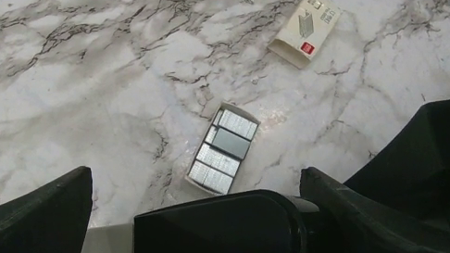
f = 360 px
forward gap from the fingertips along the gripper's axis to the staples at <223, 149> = 2.3 inches
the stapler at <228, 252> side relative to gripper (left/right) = right
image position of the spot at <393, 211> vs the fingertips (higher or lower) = lower
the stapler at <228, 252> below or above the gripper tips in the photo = below
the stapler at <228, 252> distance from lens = 3.9 inches
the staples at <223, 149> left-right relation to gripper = right
